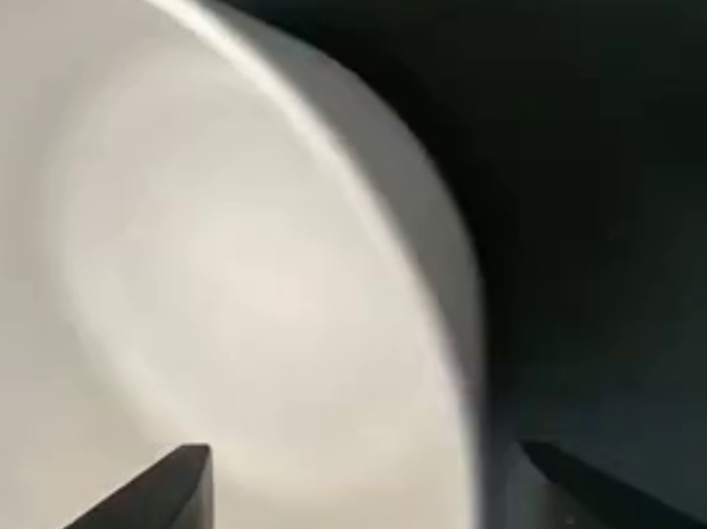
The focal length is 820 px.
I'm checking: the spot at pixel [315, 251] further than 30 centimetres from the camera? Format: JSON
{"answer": false}

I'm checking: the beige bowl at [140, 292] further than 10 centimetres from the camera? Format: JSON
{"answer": true}

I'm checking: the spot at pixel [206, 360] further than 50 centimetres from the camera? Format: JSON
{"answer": false}

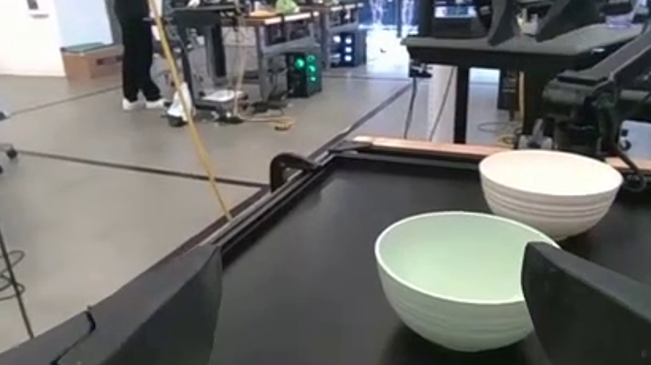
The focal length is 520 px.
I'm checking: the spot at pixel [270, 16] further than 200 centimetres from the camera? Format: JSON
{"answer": true}

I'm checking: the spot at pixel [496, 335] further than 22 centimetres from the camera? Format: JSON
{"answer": true}

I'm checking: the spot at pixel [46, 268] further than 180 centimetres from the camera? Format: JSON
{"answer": true}

